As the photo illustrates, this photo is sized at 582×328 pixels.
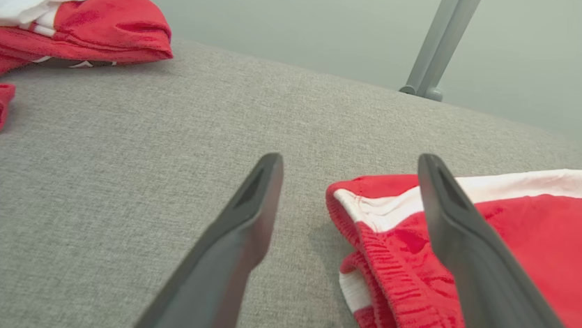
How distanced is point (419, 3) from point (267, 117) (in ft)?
1.236

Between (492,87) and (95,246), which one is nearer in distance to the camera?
(95,246)

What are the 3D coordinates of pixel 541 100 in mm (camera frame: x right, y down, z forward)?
(483, -123, 583)

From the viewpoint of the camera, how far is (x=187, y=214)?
7.17 inches

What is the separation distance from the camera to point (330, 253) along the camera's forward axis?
0.179 m

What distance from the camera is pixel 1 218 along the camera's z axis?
0.165 m

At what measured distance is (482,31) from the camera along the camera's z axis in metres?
0.505

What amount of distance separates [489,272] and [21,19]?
0.930 feet

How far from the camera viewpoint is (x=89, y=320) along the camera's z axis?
5.58 inches

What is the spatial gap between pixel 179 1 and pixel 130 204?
0.437 m

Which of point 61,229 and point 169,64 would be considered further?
point 169,64

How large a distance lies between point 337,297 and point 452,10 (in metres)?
0.493

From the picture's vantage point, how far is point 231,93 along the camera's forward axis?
27.1 cm

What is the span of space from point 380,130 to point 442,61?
34.4 centimetres

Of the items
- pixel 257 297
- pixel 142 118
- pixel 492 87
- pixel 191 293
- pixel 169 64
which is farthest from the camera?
pixel 492 87

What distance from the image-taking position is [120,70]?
266mm

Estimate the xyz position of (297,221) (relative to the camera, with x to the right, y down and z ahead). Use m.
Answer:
(0.005, 0.032, 0.190)

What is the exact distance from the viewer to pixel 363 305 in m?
0.158

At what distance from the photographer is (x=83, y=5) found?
0.811 ft

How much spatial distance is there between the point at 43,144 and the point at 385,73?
48.2 cm

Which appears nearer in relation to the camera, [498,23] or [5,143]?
[5,143]

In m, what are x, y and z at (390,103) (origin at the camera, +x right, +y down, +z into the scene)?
(0.098, -0.059, 0.319)

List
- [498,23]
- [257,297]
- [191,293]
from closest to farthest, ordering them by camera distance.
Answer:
[191,293] → [257,297] → [498,23]
